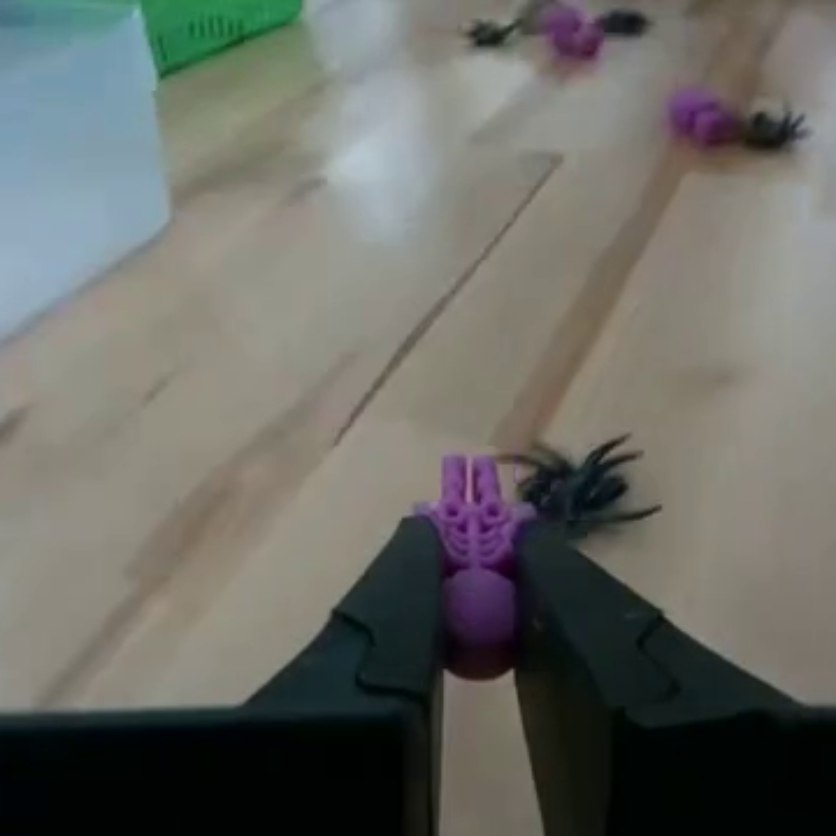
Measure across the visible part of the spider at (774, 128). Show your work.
Real size ≈ 2.2 cm
Edge pixels: (743, 134), (802, 124)
Size in the image = √((802 - 743)² + (134 - 124)²) = 60 px
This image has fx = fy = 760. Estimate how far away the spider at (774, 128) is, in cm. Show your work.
Distance = focal length × real size / size in the image = 760 × 2.2 / 60 = 27.9 cm
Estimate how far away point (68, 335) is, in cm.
22.2
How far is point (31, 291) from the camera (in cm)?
22.8
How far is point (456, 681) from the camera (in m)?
0.130
